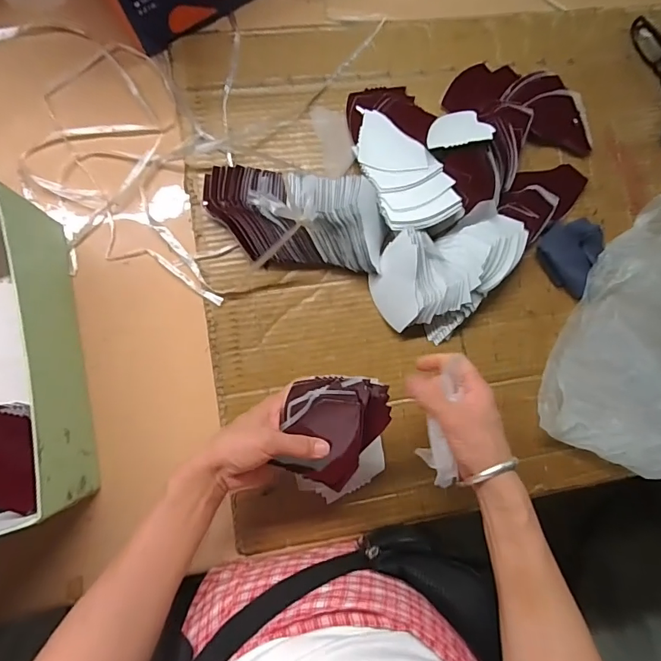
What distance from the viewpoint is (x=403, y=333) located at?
52.9 centimetres

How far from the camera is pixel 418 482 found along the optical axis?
509mm

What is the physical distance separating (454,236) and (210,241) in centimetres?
27.7

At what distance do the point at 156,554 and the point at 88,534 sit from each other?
0.533 feet

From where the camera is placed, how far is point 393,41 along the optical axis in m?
0.557

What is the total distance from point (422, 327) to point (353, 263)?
0.370 feet

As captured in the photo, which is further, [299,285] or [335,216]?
[299,285]

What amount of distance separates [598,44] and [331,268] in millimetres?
478

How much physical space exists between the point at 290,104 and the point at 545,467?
0.530 m

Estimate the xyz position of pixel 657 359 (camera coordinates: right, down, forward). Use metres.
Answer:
(0.390, 0.034, 0.512)

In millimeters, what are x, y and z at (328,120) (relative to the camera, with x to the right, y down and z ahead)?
(0, -253, 543)

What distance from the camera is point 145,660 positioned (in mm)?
355

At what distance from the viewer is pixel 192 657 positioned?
0.363 m

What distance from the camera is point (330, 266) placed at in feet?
1.738

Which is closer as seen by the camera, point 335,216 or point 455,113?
point 335,216

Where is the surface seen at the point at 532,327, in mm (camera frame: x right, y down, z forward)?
(252, -5, 544)

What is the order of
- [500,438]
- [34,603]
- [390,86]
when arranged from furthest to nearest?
[390,86] > [34,603] > [500,438]

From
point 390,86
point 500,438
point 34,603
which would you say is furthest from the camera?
point 390,86

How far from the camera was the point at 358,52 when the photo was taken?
55.4 cm

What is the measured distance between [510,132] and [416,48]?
162 mm

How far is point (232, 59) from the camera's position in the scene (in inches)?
21.10

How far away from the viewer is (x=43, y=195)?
1.708ft

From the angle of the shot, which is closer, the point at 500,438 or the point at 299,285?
the point at 500,438
